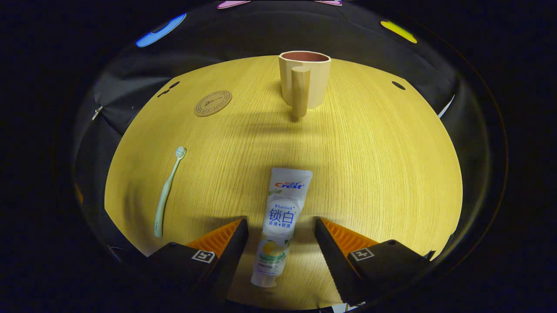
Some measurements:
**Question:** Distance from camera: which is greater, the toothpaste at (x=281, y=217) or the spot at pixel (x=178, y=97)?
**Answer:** The spot at pixel (x=178, y=97).

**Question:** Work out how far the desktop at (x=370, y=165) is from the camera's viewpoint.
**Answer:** 17.0 centimeters.

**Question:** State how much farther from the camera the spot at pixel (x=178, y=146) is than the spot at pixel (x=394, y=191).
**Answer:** 6.8 centimeters.

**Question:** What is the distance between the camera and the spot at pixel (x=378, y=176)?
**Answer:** 16.2 centimeters.

